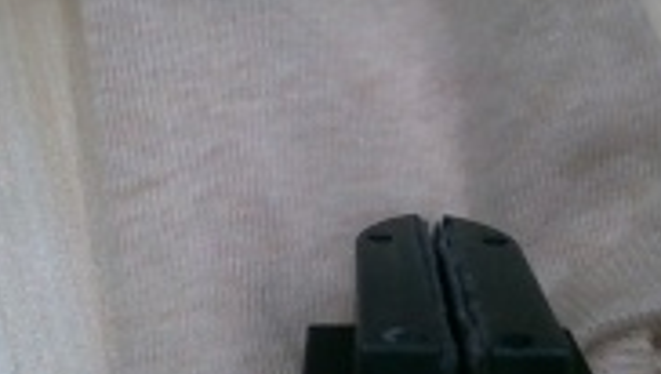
Looking at the surface at 459,332 and the surface at 103,92, the camera sits closer to the surface at 459,332.
Looking at the surface at 45,12 and the surface at 270,45, the one further back is the surface at 45,12.
The 3D distance between the surface at 270,45 and the surface at 383,121 comes to 20 millimeters.
Measured from the camera, the surface at 383,121 is 109 millimeters away.
The surface at 426,16 sits 118 millimeters from the camera.
